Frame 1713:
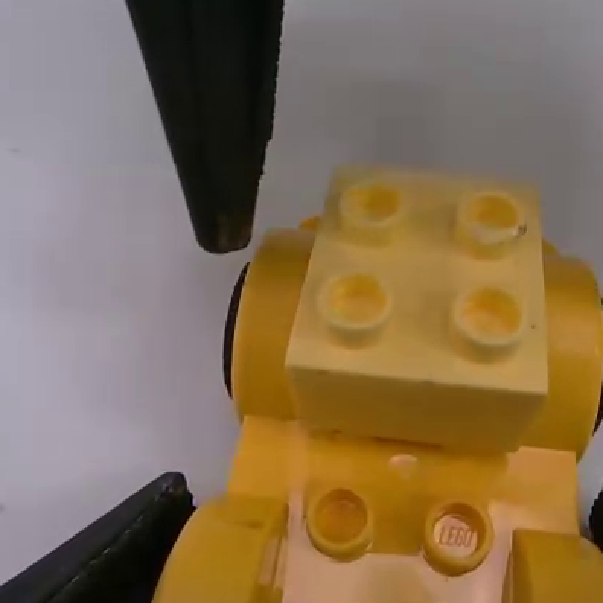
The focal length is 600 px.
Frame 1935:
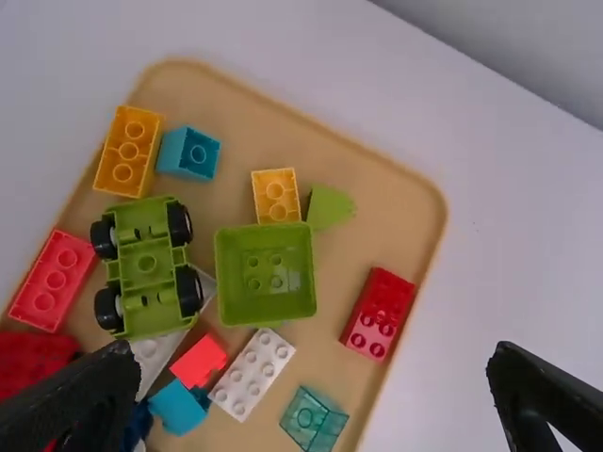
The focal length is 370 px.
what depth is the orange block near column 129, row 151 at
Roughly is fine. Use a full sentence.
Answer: The depth at the orange block near column 129, row 151 is 26 cm.
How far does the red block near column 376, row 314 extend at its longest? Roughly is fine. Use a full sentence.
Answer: The span of the red block near column 376, row 314 along its longest direction is 6 cm.
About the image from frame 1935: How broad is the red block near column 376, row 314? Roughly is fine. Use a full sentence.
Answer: From the image, the width of the red block near column 376, row 314 is estimated at 4 cm.
